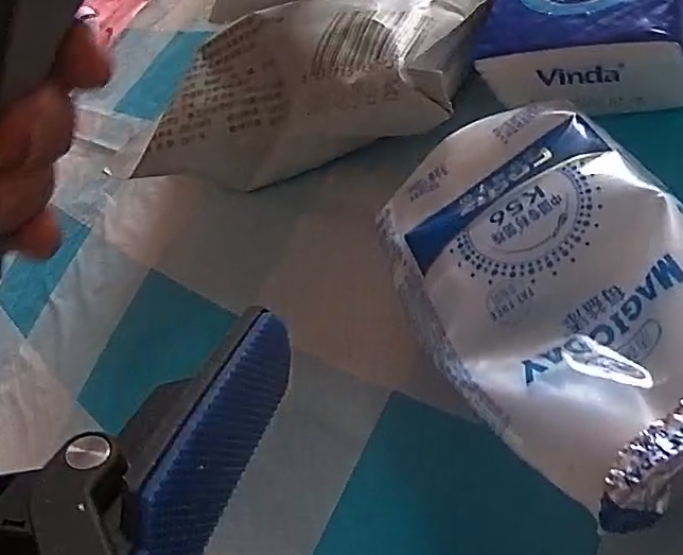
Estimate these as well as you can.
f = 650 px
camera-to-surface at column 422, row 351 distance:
15.0 cm
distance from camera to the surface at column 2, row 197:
15.0 cm
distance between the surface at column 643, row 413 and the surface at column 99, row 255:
21.5 cm
